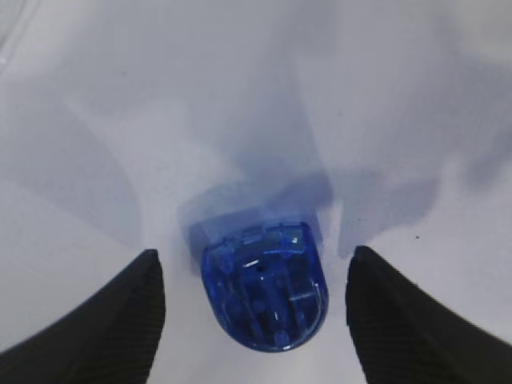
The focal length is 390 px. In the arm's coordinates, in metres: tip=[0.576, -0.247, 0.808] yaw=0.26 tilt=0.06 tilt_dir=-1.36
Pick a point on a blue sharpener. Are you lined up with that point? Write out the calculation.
Blue sharpener: at (264, 283)
Where the gripper would land: (253, 259)
Offset right in the image ≈ 0.003 m
Offset up in the image ≈ -0.007 m
Image right, in the arm's axes = (cos(yaw), sin(yaw)) = (cos(0.26), sin(0.26)) = (0.966, 0.257)
Image up, in the arm's axes = (-sin(yaw), cos(yaw)) = (-0.257, 0.966)
Move = offset right × image right + offset up × image up = 0.003 × (0.966, 0.257) + (-0.007) × (-0.257, 0.966) = (0.005, -0.006) m
Goal = tip + move = (0.576, -0.247) + (0.005, -0.006) = (0.581, -0.253) m
Length of the move = √(0.005² + (-0.006)²) = 0.008 m
Lined up (within 0.02 m)? 0.008 < 0.02, so yes
